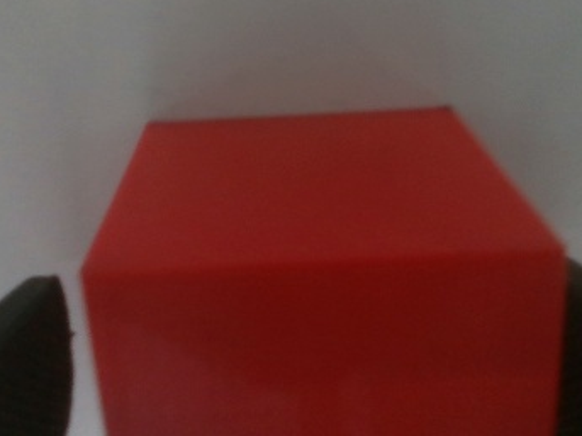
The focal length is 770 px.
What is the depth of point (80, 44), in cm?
12.3
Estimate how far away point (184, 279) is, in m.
0.093
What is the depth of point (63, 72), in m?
0.124
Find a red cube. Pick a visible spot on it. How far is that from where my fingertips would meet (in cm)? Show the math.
Where the fingertips would meet: at (308, 331), depth: about 11.9 cm
Red cube: at (326, 263), depth: about 9.4 cm
Ahead = object depth - fingertip depth = 9.4 - 11.9 = -2.5 cm
Right of the fingertips: about 0.1 cm
Down from the fingertips: about -1.5 cm
Straight-line distance = sqrt(ahead^2 + right^2 + down^2) = sqrt((-2.5)^2 + 0.1^2 + (-1.5)^2) = 2.9 cm
